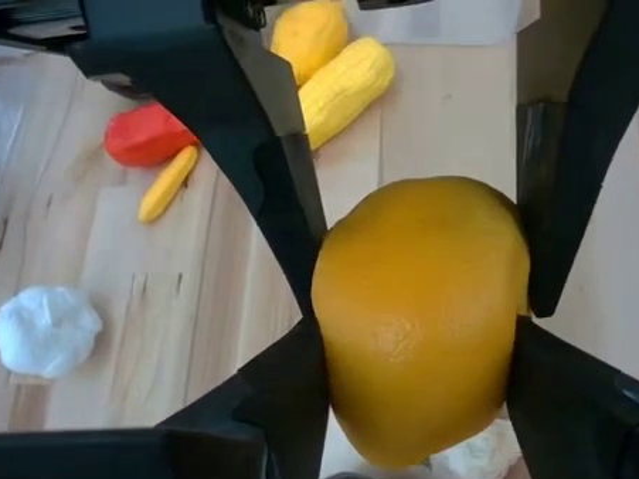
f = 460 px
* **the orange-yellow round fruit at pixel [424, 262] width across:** 43 mm.
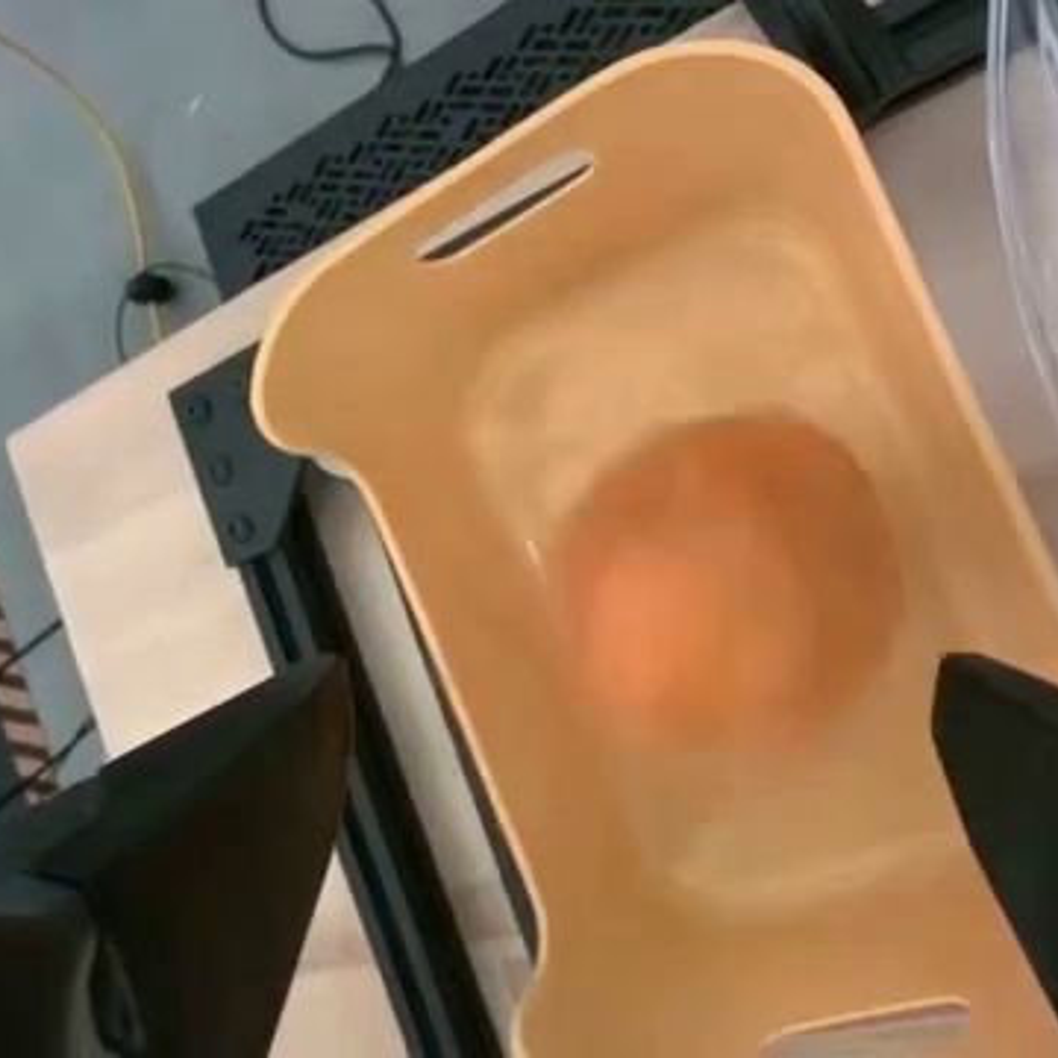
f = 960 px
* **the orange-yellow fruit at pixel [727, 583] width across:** 93 mm.
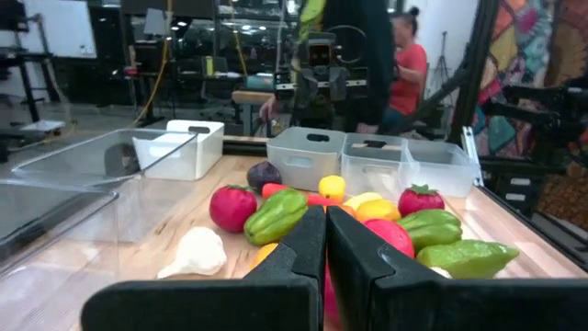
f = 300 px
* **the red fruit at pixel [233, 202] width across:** 60 mm.
